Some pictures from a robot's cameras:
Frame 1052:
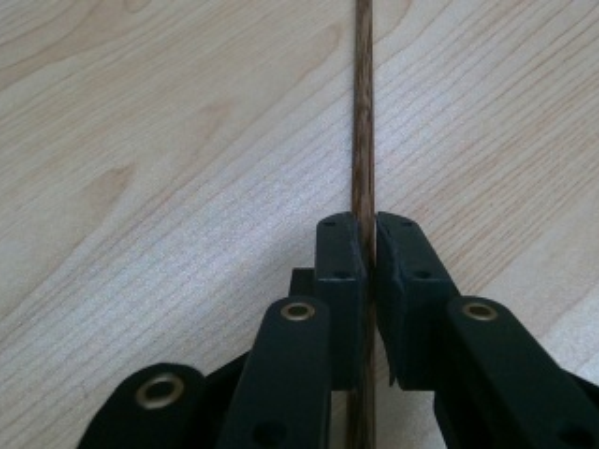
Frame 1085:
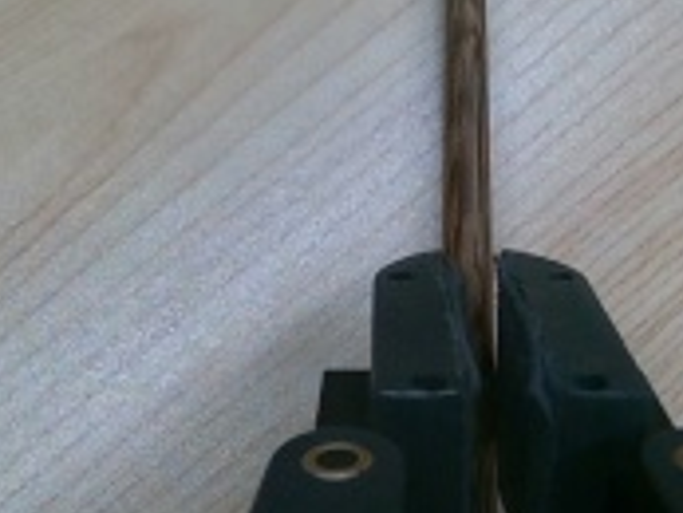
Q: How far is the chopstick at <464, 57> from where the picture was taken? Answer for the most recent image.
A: 5in
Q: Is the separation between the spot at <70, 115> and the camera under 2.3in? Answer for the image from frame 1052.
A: No
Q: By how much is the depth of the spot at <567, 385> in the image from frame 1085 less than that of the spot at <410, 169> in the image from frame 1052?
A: 2in
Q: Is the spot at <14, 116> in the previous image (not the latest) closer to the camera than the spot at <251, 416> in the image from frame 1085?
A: No
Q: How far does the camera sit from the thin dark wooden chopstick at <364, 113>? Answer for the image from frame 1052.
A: 5in
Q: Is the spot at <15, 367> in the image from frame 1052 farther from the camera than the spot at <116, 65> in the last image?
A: No
